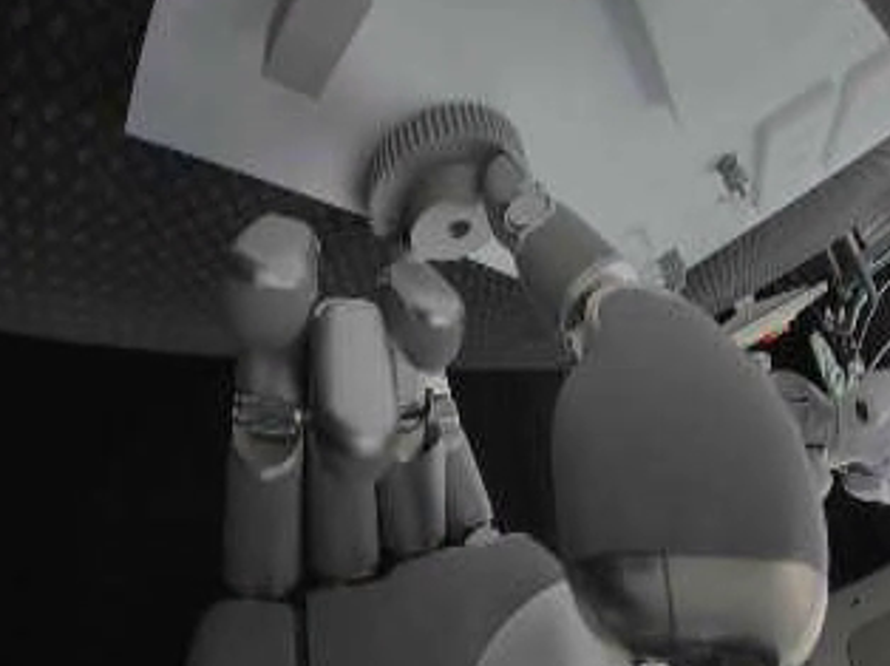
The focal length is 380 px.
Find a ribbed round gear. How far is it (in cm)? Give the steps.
Location: (446, 134)
Edges: (365, 197), (505, 116)
Apparent size = sqrt((505 - 365)**2 + (197 - 116)**2) = 162 px
Real size ~ 5.1 cm
Depth = focal length * real size / apparent size = 380 * 5.1 / 162 = 12.0 cm
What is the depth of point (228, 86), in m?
0.078
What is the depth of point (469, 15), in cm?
8.8
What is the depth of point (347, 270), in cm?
17.0
